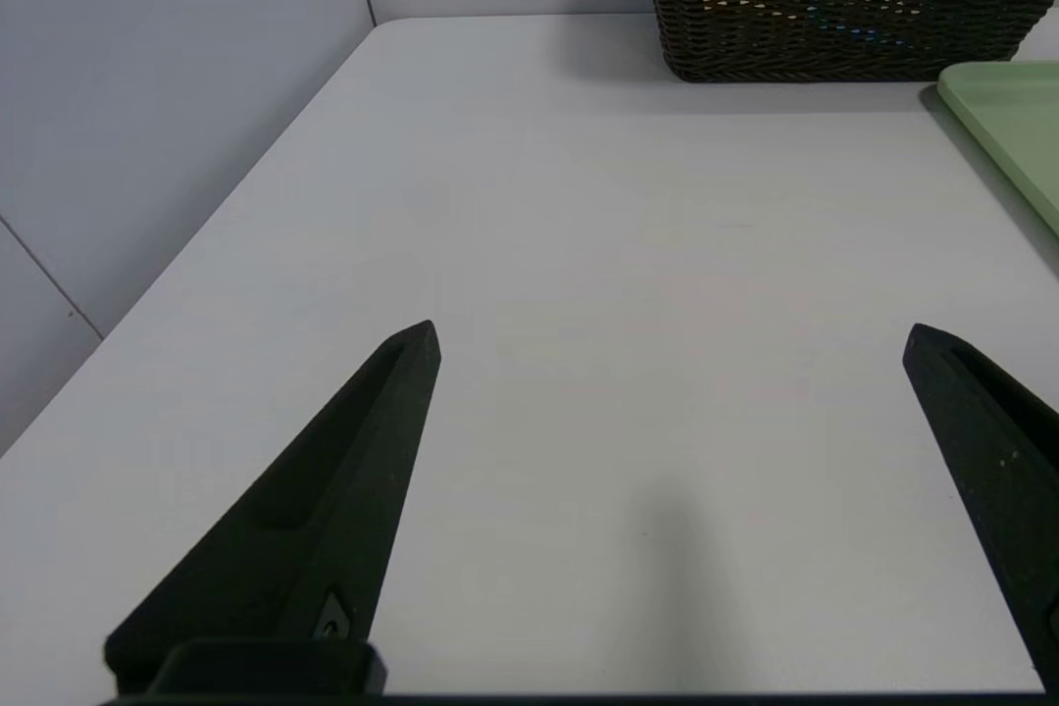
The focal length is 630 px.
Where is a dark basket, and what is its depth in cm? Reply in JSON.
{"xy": [732, 40], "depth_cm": 41.3}
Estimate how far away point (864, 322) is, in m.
0.262
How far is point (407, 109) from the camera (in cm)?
42.7
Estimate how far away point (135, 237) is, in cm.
30.7
